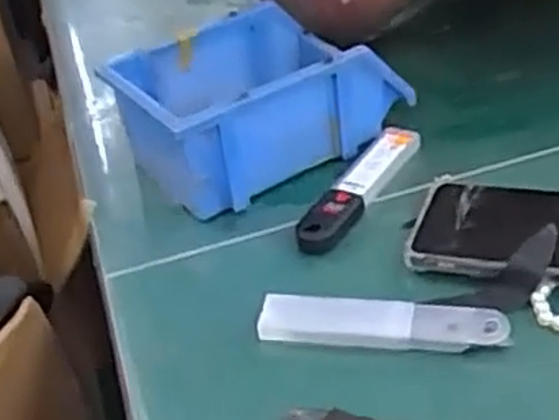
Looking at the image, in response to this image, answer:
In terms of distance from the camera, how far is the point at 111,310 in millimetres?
507

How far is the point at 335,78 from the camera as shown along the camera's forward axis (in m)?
0.568

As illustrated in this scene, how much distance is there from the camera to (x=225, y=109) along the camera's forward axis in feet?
1.748

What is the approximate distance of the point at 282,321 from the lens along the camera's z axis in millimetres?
467

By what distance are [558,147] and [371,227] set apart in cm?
14.4

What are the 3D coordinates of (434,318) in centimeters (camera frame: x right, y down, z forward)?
(8.0, 5.6, 45.3)

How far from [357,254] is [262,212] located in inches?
2.96

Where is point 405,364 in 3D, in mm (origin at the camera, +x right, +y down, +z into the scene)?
(64, 79, 448)

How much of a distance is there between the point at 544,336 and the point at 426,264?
0.077 meters

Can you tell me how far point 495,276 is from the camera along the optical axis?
0.475m

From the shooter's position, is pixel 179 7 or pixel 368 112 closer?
pixel 368 112

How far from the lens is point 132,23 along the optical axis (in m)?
0.975

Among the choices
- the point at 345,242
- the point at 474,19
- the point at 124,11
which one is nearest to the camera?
the point at 345,242

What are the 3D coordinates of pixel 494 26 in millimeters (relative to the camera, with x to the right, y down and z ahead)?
(179, -153, 731)

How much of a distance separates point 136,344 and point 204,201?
12.5 centimetres

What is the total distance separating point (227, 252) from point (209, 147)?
65 millimetres

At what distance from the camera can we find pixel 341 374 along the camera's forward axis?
0.453 metres

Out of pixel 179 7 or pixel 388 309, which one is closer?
pixel 388 309

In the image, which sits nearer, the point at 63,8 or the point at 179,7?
the point at 179,7

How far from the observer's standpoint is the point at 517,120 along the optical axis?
0.622 meters

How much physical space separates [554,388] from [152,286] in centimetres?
23.0

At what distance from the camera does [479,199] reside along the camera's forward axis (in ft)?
1.753

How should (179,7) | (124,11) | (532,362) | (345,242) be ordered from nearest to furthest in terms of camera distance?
(532,362)
(345,242)
(179,7)
(124,11)
